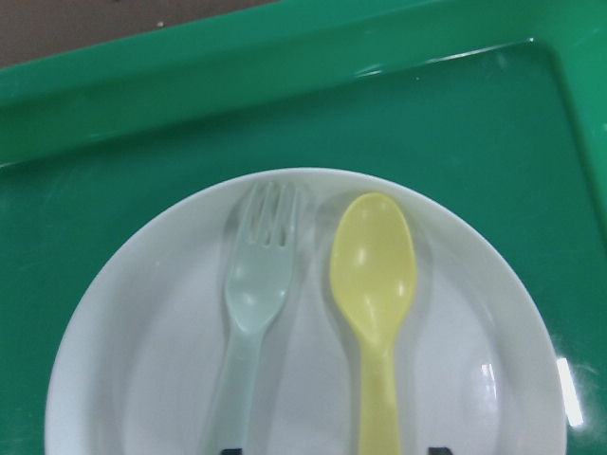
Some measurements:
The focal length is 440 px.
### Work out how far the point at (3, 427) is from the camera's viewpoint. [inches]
6.9 inches

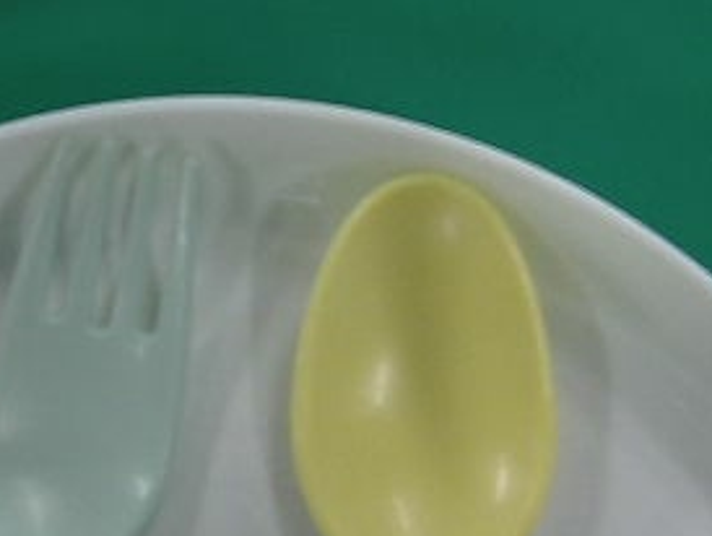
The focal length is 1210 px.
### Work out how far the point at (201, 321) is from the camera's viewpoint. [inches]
6.2 inches

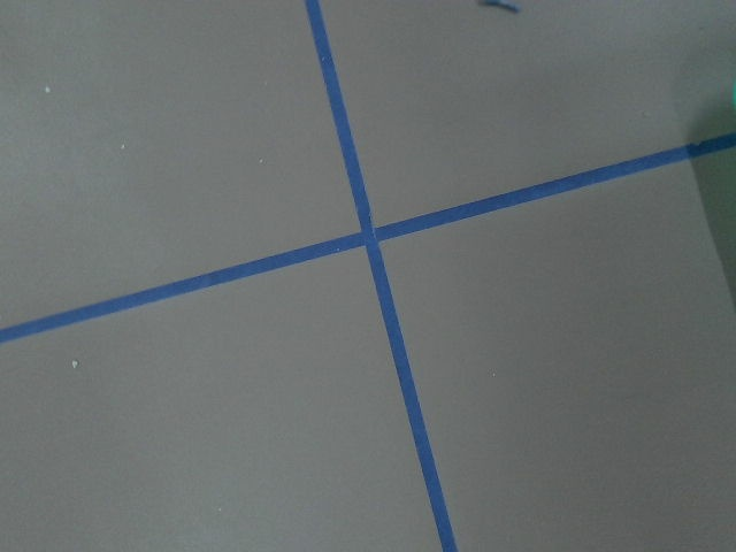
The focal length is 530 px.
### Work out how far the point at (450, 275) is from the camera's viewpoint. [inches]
15.0 inches

